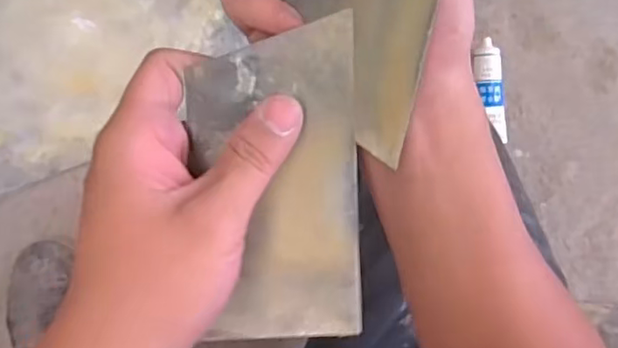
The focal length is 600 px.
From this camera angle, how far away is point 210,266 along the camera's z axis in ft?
0.763

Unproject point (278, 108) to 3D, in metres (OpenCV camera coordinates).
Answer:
(-0.013, -0.028, 0.259)

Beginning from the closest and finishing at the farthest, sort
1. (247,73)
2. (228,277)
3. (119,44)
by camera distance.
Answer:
(228,277) → (247,73) → (119,44)

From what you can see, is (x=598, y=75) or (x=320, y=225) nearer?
(x=320, y=225)

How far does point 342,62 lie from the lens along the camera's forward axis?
26.5 cm

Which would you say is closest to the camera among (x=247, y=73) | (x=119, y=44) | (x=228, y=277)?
(x=228, y=277)

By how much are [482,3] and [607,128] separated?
275mm

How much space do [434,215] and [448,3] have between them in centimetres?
10.1

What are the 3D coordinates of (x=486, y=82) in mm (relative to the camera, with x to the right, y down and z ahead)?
(257, -132, 862)

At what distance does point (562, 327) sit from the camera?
35.3cm

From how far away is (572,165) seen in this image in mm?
902

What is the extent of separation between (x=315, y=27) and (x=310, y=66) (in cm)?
1.7

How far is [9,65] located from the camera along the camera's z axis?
82.1cm

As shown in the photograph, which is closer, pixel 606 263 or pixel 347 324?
pixel 347 324

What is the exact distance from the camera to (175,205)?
0.760 feet

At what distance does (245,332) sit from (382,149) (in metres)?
0.105

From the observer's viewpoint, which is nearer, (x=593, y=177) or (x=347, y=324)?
(x=347, y=324)

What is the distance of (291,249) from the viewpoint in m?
0.276

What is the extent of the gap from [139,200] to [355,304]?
0.109m

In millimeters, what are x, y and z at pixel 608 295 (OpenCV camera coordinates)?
(457, 186, 898)

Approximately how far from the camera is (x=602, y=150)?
912mm

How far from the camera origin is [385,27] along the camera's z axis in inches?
10.09

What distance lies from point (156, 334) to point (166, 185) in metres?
0.057
